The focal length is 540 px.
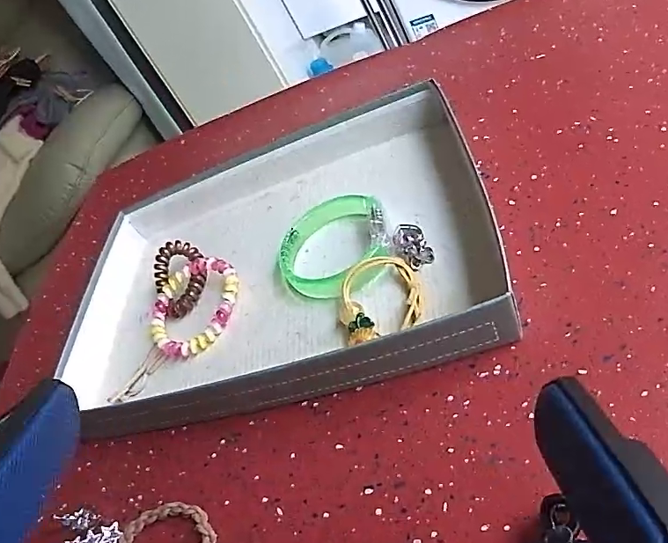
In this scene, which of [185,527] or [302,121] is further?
[302,121]

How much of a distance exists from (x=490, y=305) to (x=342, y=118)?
0.22 metres

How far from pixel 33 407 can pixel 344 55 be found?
1396 mm

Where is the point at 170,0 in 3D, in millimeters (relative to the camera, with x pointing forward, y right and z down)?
(1002, -342, -569)

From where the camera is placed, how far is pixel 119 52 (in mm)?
1107

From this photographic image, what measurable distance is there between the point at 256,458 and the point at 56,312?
0.30 m

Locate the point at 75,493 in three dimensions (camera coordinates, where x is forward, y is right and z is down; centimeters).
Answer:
(29.9, -16.3, 14.6)

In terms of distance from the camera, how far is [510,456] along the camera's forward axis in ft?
0.70

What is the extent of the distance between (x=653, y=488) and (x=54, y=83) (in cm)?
146.9

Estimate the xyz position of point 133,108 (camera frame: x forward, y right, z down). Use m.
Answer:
(1.187, -0.477, -0.384)

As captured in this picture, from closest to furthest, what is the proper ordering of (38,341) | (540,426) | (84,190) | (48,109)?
(540,426)
(38,341)
(84,190)
(48,109)

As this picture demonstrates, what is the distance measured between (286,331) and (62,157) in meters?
0.89

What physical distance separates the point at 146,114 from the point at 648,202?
123.7 centimetres

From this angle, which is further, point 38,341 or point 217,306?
point 38,341

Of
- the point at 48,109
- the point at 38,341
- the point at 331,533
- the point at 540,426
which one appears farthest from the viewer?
the point at 48,109

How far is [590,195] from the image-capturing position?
282mm

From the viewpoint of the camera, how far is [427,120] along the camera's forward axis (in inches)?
15.22

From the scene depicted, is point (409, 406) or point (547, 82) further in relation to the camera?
point (547, 82)

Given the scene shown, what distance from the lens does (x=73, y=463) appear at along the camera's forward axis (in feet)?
1.05

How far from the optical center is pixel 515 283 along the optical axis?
10.62 inches

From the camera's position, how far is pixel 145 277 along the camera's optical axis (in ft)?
1.39

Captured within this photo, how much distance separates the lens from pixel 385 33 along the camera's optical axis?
119.7 cm

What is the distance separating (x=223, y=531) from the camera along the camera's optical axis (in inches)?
9.60
